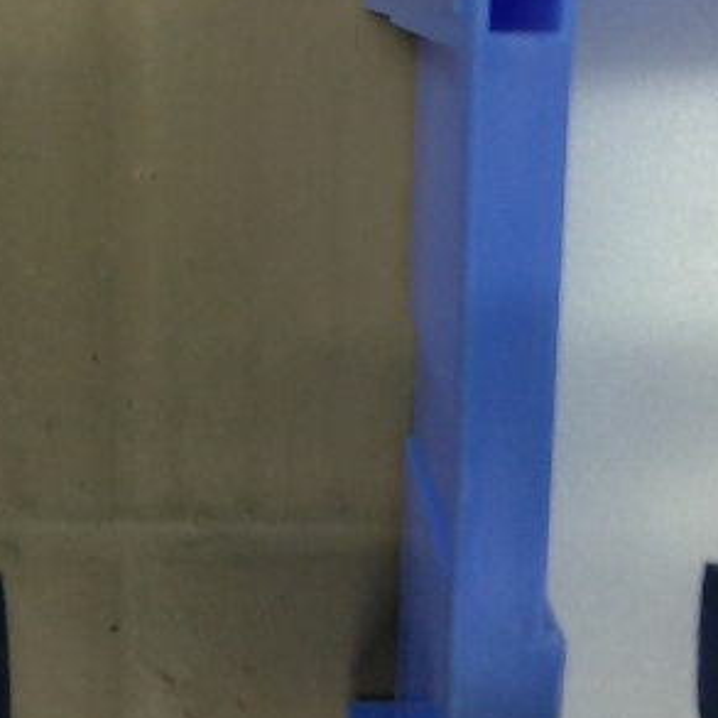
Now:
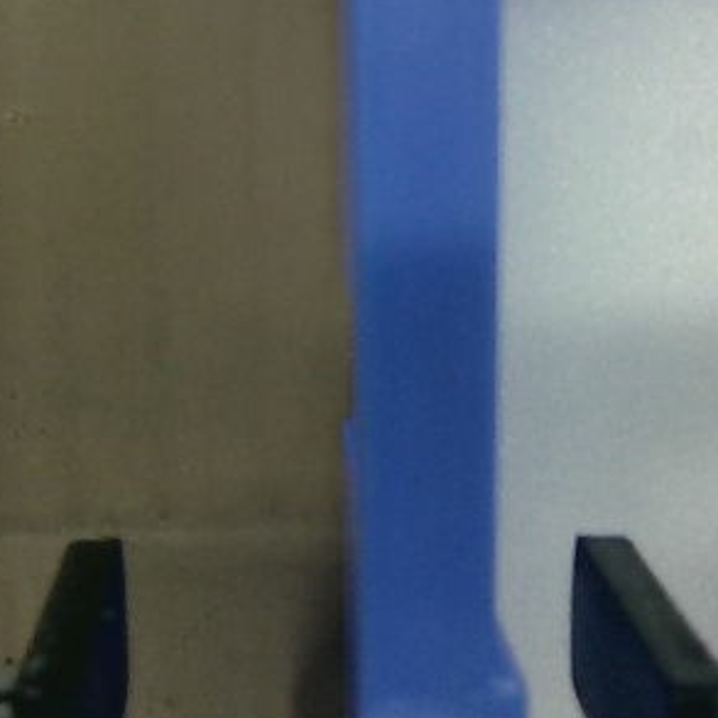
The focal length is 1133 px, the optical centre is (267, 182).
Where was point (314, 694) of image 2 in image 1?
[367, 666]
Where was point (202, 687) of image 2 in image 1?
[273, 655]
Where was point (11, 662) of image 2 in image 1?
[114, 628]
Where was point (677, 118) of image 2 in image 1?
[694, 198]
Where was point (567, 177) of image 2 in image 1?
[600, 243]
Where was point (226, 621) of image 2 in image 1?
[296, 601]
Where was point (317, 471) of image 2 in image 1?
[379, 479]
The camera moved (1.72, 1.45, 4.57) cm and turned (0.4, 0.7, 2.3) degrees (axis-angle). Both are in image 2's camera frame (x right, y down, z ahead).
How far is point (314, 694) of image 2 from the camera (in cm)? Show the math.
Match in image 1: (367, 666)
Lens distortion: small
Corrected for the turn = (367, 666) rotated by (-0.4, -0.7, -2.3) degrees = (373, 671)
Shift in x = 373 - 314 = 59 px
Pixels from centre = 373 - 267 = 106 px
Depth = (focal length * move right - pixels from centre * move ahead) / shift = (1133 * 1.72 - 106 * 4.57) / 59 = (1948.76 - 484.42) / 59 = 1464.34 / 59 = 24.8 cm
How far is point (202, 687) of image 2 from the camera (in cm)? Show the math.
Match in image 1: (273, 655)
Lens distortion: small
Corrected for the turn = (273, 655) rotated by (-0.4, -0.7, -2.3) degrees = (278, 664)
Shift in x = 278 - 202 = 76 px
Pixels from centre = 278 - 267 = 11 px
Depth = (focal length * move right - pixels from centre * move ahead) / shift = (1133 * 1.72 - 11 * 4.57) / 76 = (1948.76 - 50.27) / 76 = 1898.49 / 76 = 25.0 cm
